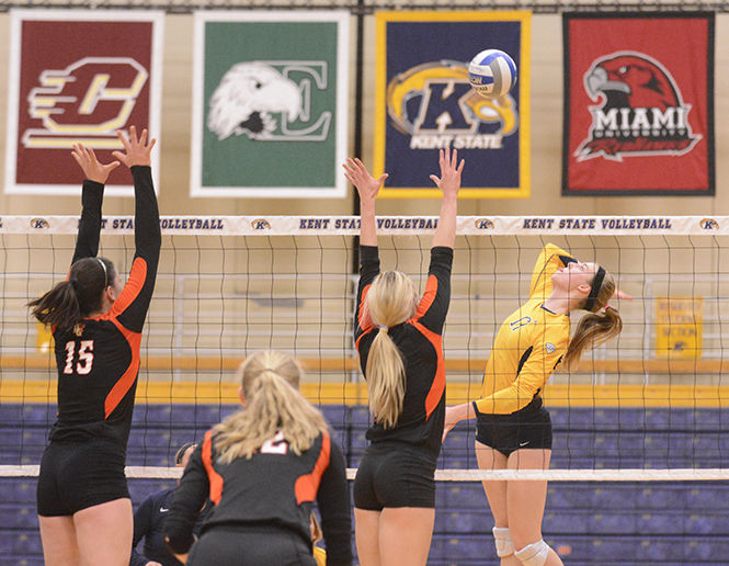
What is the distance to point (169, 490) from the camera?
12273mm

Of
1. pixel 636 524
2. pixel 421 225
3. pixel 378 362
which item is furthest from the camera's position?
pixel 636 524

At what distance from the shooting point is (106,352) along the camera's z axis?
9047 mm

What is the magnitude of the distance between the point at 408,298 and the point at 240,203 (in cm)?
1947

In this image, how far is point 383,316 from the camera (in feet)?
29.2

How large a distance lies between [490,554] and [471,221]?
9309 mm

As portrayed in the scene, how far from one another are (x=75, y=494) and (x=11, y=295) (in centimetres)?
1880

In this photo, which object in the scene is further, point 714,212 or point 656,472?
point 714,212

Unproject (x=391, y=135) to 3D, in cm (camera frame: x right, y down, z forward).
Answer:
(35, -188, 2484)

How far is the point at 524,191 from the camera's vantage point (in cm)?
2437

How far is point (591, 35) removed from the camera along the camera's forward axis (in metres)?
25.0

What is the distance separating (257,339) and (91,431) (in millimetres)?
17408

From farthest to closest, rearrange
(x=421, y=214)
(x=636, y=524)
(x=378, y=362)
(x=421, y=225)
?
(x=421, y=214) → (x=636, y=524) → (x=421, y=225) → (x=378, y=362)

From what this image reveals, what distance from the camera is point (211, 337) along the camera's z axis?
87.5ft

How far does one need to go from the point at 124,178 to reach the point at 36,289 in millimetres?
2862

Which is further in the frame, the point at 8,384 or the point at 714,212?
the point at 714,212

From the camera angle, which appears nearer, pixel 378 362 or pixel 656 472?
pixel 378 362

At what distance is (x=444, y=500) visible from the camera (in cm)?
2098

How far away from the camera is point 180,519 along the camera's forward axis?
21.5ft

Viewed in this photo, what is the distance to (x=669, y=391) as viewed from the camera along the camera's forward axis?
70.2 feet

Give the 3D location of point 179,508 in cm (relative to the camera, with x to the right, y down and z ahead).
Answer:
(-62, 76, 658)

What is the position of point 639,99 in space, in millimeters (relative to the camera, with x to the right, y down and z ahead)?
(3503, -2337, 24859)

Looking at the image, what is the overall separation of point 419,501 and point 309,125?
651 inches
